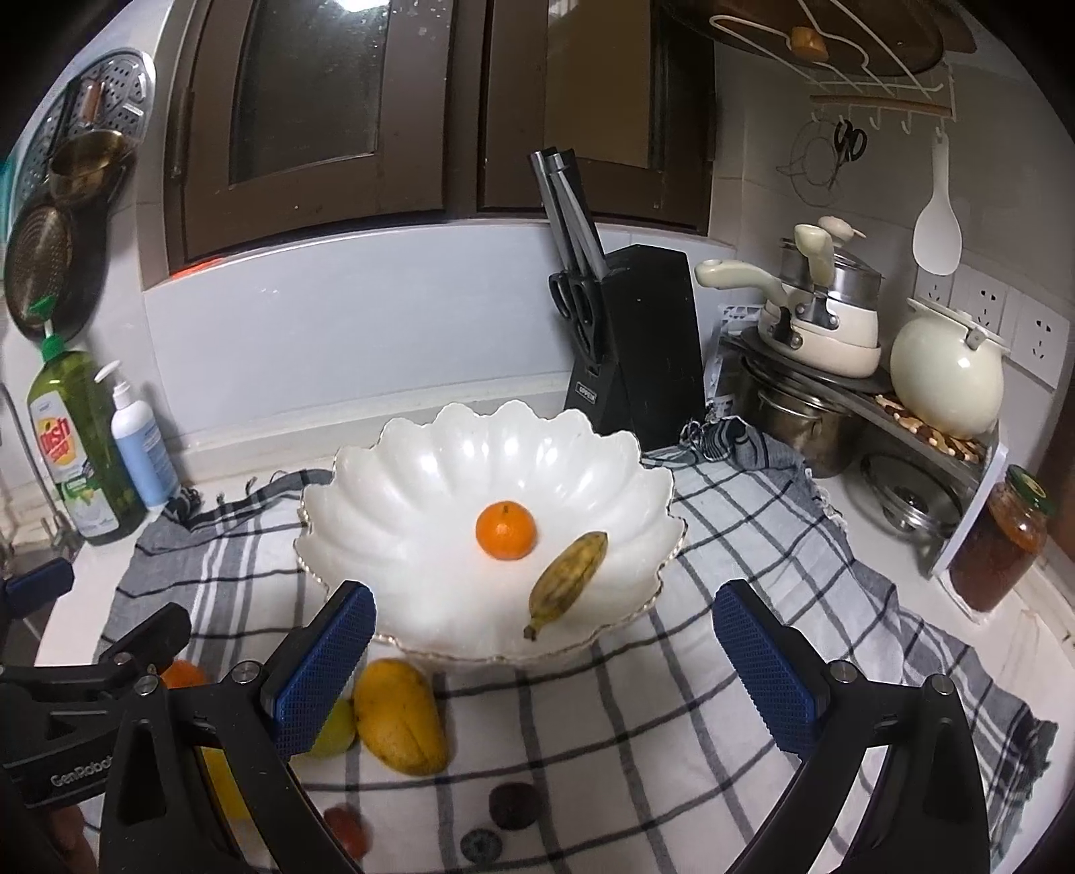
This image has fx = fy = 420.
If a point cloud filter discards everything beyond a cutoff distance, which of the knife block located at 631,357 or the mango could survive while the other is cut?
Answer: the mango
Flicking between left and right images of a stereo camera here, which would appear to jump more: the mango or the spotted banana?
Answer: the mango
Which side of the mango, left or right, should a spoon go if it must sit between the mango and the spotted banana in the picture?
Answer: right
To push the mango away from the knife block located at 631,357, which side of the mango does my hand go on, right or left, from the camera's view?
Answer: right
